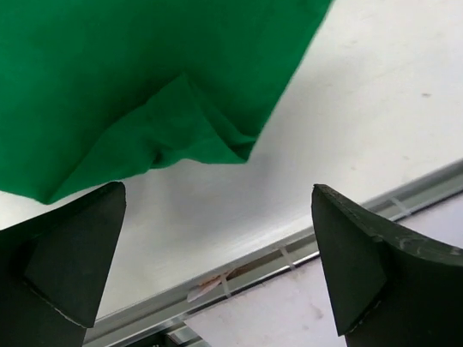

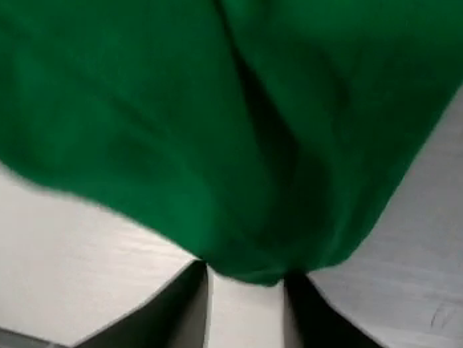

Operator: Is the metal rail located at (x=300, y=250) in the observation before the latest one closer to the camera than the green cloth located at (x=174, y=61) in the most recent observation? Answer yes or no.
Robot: No
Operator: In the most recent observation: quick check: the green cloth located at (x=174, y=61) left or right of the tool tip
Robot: Left
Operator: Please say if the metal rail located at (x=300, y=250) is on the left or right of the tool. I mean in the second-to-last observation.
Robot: Right
